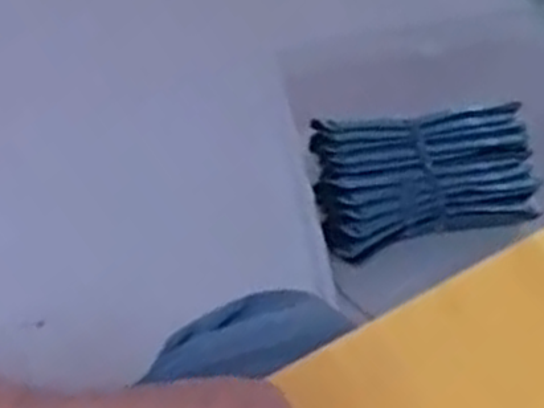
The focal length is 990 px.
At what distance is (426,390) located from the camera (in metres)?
0.414

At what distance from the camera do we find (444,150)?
98.2cm

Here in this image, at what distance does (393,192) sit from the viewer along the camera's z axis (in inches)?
37.68

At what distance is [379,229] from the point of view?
940 millimetres

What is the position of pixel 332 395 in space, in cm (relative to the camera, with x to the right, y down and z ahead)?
(2.6, 8.1, 41.7)

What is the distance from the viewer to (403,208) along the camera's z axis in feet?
3.115

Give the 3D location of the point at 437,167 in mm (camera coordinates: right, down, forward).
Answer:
(161, -35, 974)

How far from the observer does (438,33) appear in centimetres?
101.8

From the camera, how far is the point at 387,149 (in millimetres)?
973

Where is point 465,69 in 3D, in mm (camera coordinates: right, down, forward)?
(193, -134, 1012)

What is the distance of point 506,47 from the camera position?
39.77 inches

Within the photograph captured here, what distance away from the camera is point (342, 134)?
970mm
